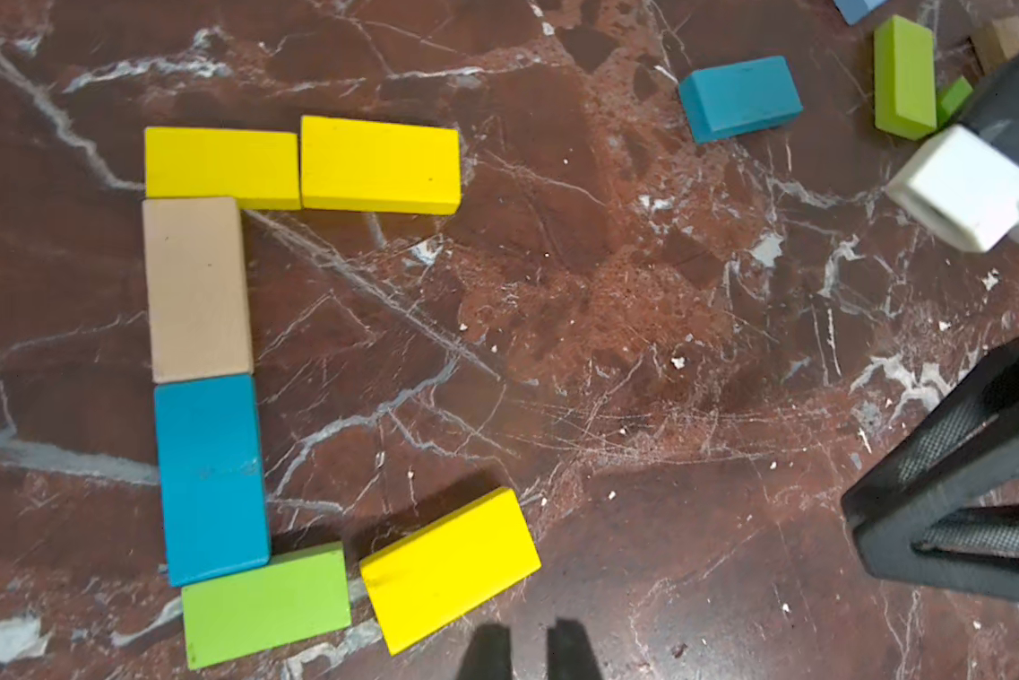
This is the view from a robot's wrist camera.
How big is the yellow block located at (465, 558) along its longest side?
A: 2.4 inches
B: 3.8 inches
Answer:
A: 2.4 inches
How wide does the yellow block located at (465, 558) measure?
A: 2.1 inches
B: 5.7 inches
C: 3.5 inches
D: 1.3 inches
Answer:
D: 1.3 inches
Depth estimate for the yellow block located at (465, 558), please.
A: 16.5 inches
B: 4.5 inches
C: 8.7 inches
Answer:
C: 8.7 inches
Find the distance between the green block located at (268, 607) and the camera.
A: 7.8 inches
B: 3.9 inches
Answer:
A: 7.8 inches
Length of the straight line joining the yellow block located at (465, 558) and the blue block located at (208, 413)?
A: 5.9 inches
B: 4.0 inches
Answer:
B: 4.0 inches
